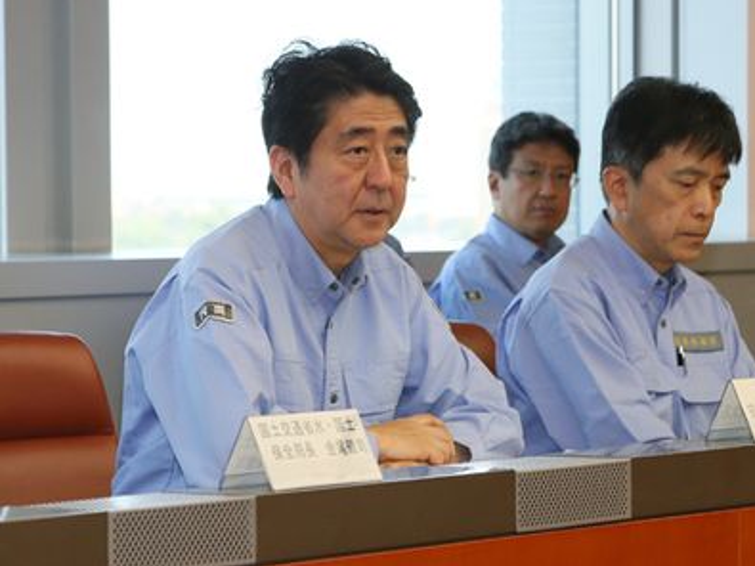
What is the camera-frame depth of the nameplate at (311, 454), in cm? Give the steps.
Edge pixels: (221, 482), (381, 471)
Physical size parallel to the image plane: about 15.4 cm
Size in pixels = sqrt((381 - 221)^2 + (482 - 471)^2) = 160 px
Focal length: about 2650 px
Distance = focal length * physical size / size in pixels = 2650 * 15.4 / 160 = 255.1 cm
